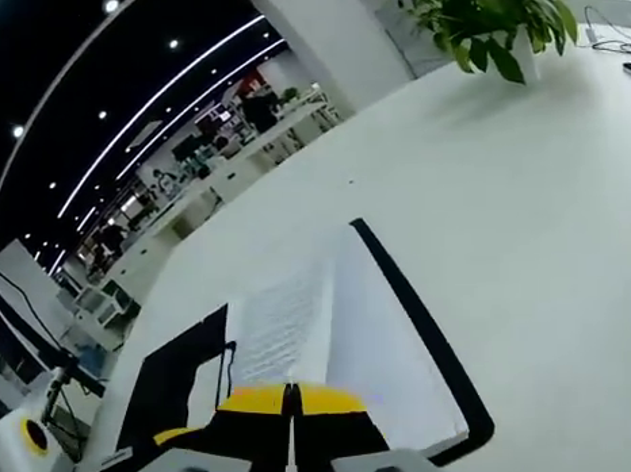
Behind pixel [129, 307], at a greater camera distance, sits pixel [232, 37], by 1.34 metres.
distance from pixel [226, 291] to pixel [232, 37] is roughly 5.21 metres
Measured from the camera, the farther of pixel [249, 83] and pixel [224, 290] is pixel [249, 83].
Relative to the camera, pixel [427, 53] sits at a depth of 2.54 metres.
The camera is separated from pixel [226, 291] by 0.47 metres.
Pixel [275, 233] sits 0.54 metres from the camera.
